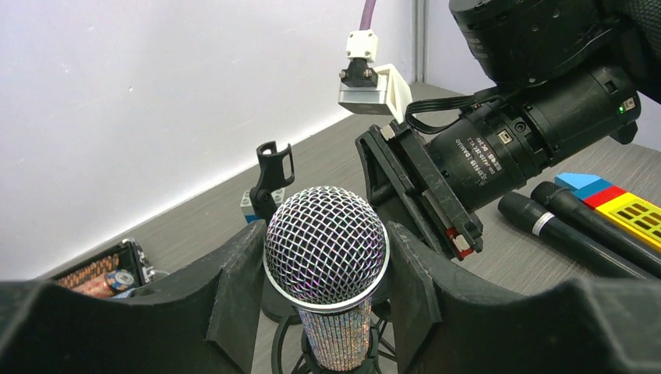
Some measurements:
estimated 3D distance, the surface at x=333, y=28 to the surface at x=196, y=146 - 39.4 cm.
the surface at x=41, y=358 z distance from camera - 3.7 cm.
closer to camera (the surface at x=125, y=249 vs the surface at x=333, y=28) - The surface at x=125, y=249.
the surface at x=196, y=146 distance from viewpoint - 67.4 cm.
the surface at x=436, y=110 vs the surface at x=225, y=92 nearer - The surface at x=436, y=110.
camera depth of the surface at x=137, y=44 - 54.3 cm.
